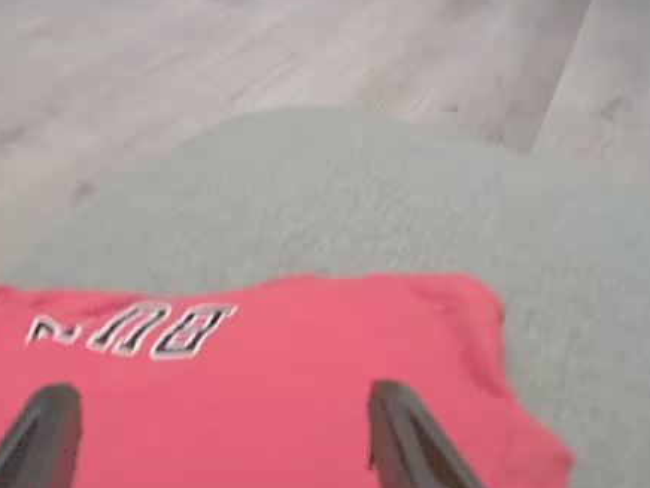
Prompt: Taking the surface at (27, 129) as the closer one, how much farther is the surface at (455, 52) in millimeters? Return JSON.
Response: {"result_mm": 540}

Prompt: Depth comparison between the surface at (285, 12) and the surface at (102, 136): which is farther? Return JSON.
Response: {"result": "surface at (285, 12)"}

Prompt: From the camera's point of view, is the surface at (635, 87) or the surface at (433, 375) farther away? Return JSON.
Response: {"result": "surface at (635, 87)"}

